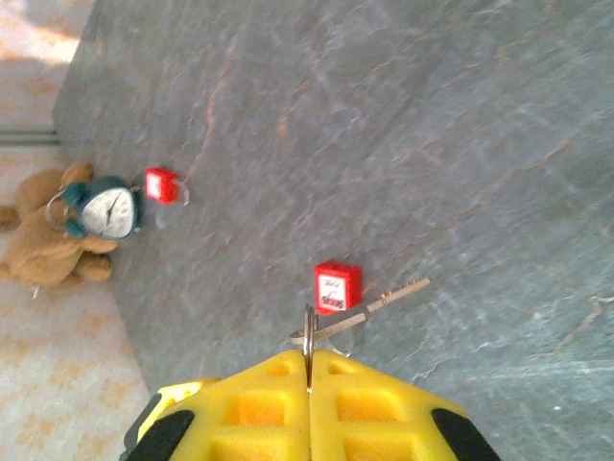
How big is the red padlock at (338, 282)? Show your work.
Actual size ≈ 4.3 cm
Opposite edges: (338, 262), (338, 311)
Size in pixels = 311 - 262 = 49 px
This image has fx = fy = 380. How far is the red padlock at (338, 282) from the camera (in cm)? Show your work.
Depth = focal length · actual size / size in pixels = 380 · 4.3 / 49 = 33.3 cm
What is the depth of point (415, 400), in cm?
6.7
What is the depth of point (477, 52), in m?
0.239
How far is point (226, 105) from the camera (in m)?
0.401
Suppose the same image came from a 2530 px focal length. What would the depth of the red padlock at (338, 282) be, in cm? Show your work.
Depth = focal length · actual size / size in pixels = 2530 · 4.3 / 49 = 222.0 cm
